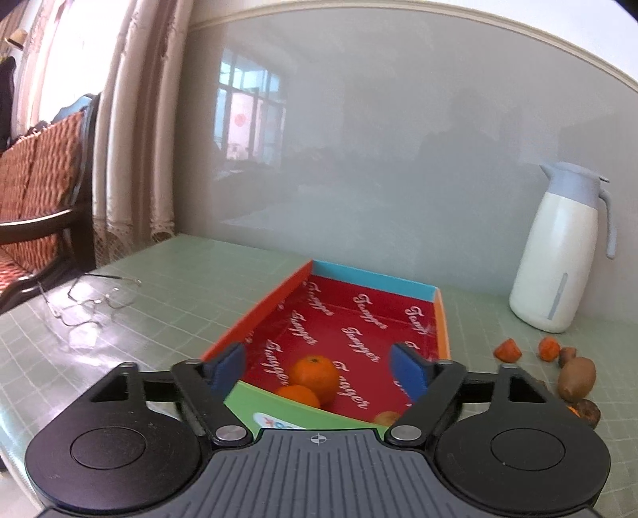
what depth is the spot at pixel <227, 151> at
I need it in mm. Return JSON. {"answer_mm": 571}
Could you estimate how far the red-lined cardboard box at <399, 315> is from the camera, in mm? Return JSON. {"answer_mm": 364}
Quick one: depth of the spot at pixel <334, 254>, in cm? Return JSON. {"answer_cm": 57.1}
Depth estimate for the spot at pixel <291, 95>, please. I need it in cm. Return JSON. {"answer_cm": 49.7}
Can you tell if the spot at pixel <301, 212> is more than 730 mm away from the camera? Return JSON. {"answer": false}
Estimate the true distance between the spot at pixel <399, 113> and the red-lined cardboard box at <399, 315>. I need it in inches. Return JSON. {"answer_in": 13.7}
